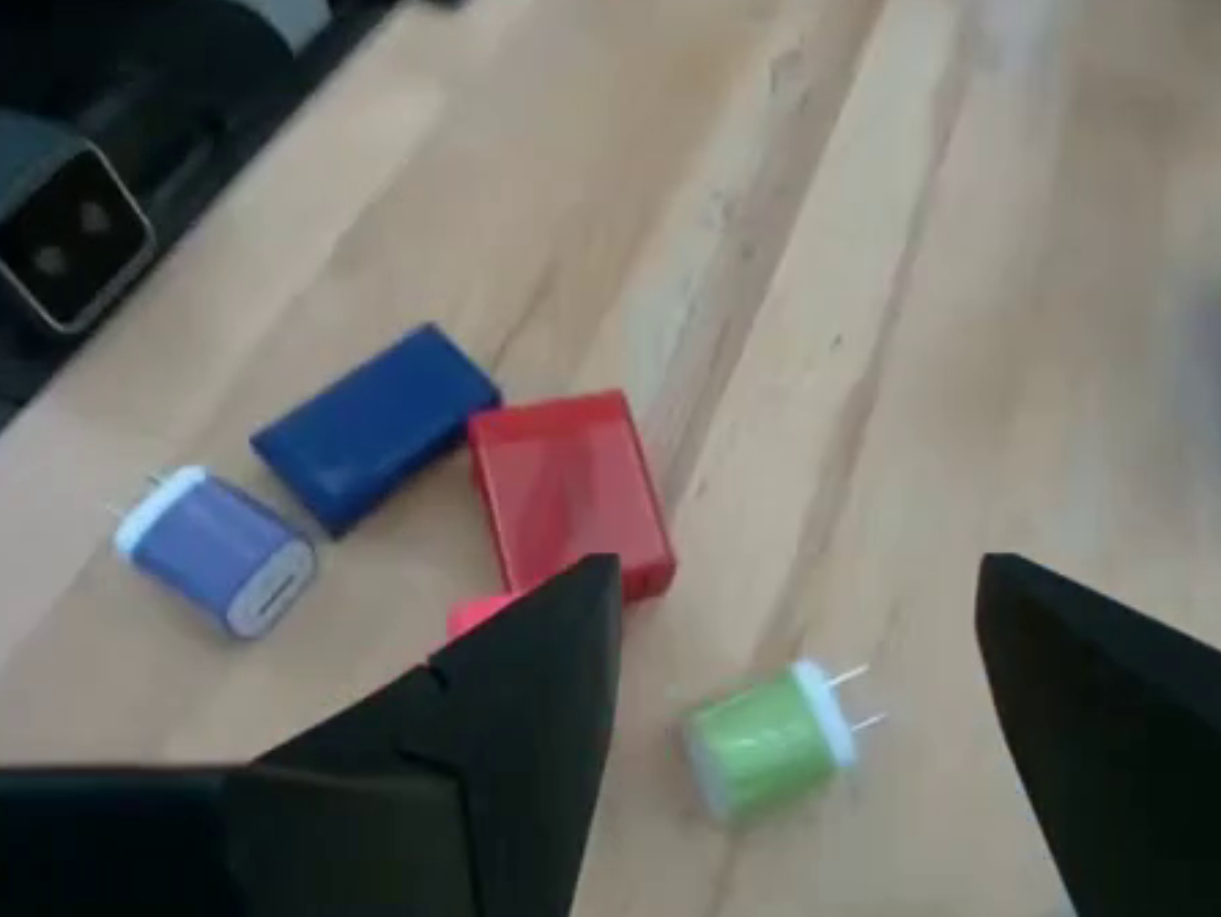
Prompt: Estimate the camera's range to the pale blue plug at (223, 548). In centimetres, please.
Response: 20.8 cm

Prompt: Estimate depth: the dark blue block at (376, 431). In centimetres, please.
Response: 24.1 cm

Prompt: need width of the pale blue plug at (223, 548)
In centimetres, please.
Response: 2.7 cm

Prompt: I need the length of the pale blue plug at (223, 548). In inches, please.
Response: 1.7 in

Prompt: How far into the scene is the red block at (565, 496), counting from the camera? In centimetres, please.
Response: 22.9 cm

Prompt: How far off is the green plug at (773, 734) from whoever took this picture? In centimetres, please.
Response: 20.5 cm

